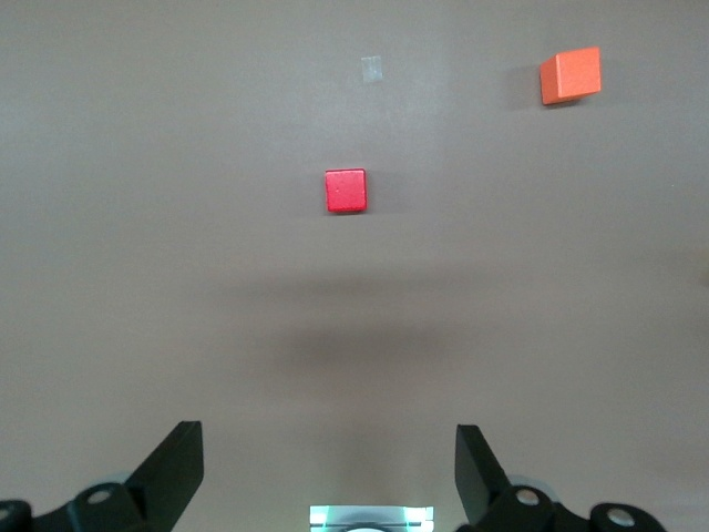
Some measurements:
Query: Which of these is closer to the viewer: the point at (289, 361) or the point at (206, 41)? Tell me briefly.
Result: Closer: the point at (206, 41)
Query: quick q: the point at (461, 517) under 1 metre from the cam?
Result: yes
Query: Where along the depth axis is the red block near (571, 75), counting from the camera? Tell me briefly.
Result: Roughly 0.495 metres.
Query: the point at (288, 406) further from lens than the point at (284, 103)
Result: yes
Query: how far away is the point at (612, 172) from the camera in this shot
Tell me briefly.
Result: 0.559 metres or so.
